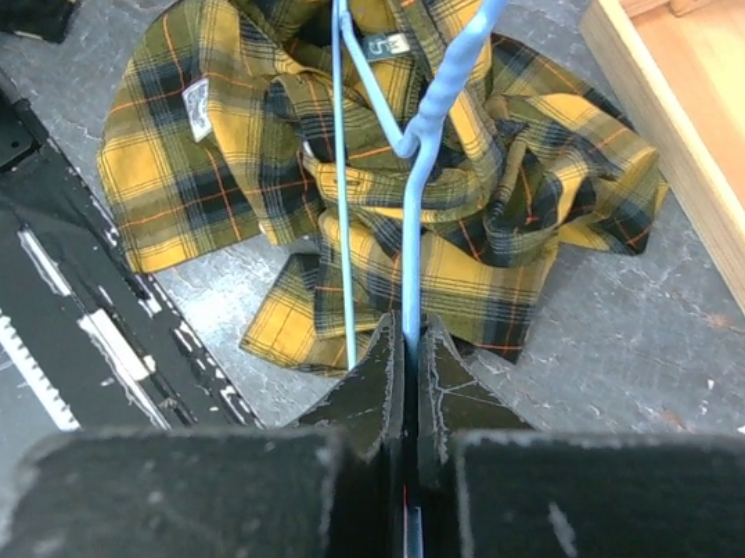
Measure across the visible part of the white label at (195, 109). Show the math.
True size ~ 5.0 cm
Edge pixels: (195, 82), (197, 142)
Size in the image = sqrt((197 - 195)**2 + (142 - 82)**2) = 60 px
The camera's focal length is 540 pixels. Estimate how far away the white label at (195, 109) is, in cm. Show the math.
Depth = focal length * true size / size in the image = 540 * 5.0 / 60 = 45.0 cm
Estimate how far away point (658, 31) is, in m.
0.535
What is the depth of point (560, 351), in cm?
47.3
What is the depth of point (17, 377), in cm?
44.0
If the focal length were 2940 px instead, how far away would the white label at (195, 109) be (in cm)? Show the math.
Depth = focal length * true size / size in the image = 2940 * 5.0 / 60 = 245.0 cm
